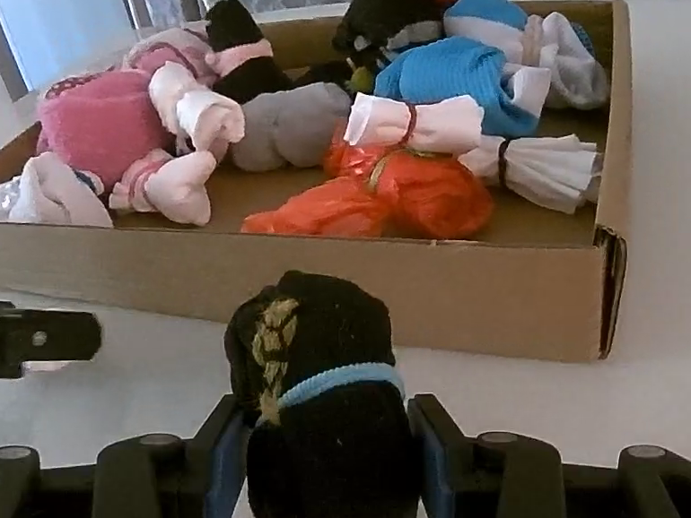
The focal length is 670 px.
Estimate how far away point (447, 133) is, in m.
0.244
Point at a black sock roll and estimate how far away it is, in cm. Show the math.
Pixel: (317, 417)
Edges: (249, 433), (405, 409)
Size in pixels = √((405 − 249)² + (433 − 409)²) = 158 px
Physical size ≈ 2.9 cm
Depth = focal length × physical size / size in pixels = 670 × 2.9 / 158 = 12.3 cm
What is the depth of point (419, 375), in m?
0.213
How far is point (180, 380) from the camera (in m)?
0.237
